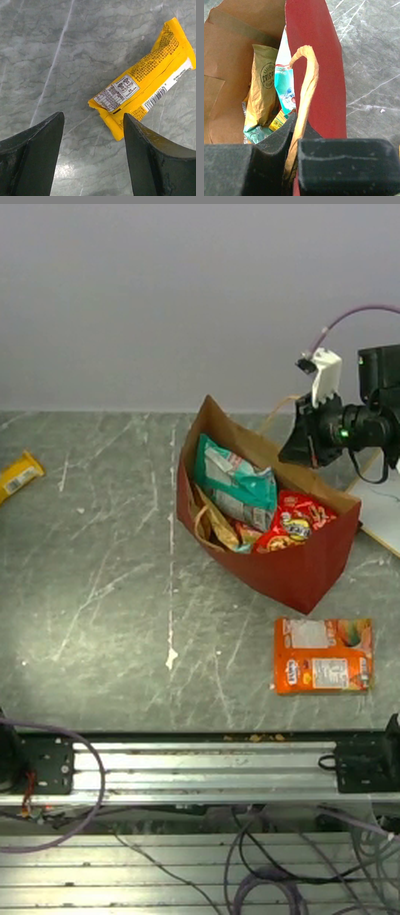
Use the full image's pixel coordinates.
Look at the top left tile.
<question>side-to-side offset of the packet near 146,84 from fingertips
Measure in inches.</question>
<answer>right: 1.8 in</answer>
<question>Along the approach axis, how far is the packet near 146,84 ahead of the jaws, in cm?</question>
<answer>3.8 cm</answer>
